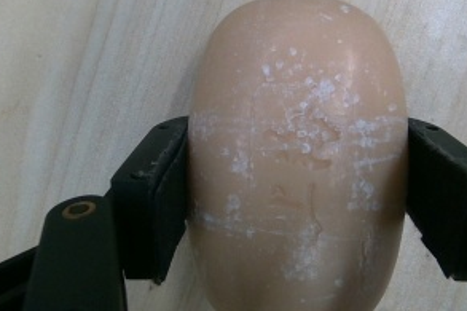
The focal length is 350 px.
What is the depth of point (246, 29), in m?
0.080
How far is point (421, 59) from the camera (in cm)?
11.3
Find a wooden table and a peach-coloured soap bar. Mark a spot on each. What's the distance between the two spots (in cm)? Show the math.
Wooden table: pixel (29, 31), depth ≈ 11.3 cm
Peach-coloured soap bar: pixel (297, 160), depth ≈ 7.2 cm
Gap across the image ≈ 9.2 cm
Depth gap = 11.3 − 7.2 = 4.1 cm
Straight-line distance = √(gap across the image² + depth gap²) = √(9.2² + 4.1²) = 10.1 cm
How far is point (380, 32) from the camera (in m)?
0.087
